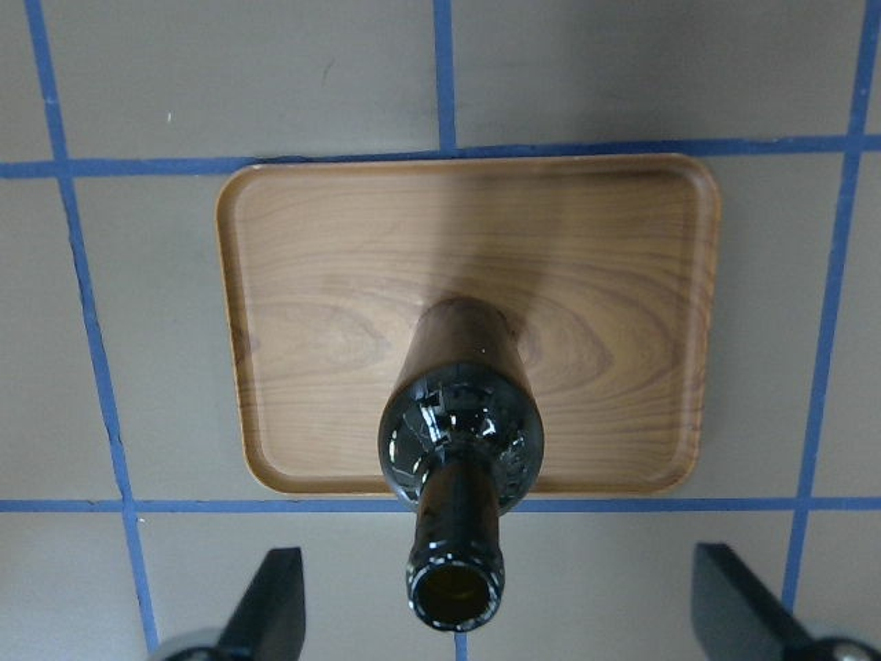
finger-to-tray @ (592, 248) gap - 28.1 centimetres
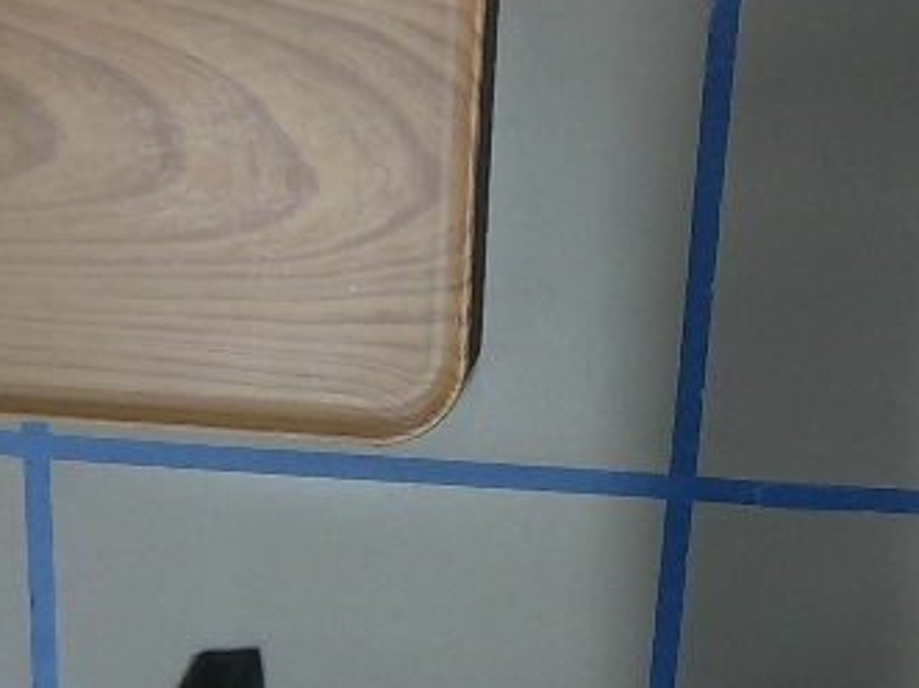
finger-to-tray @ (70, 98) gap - 35.6 centimetres
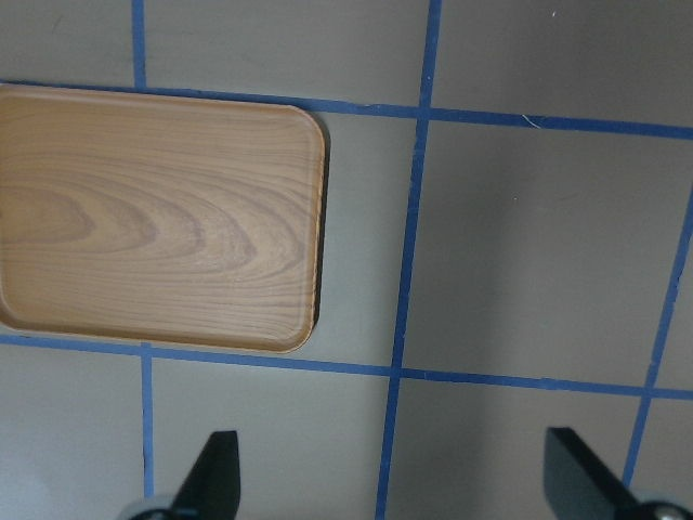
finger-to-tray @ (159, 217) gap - 36.2 centimetres
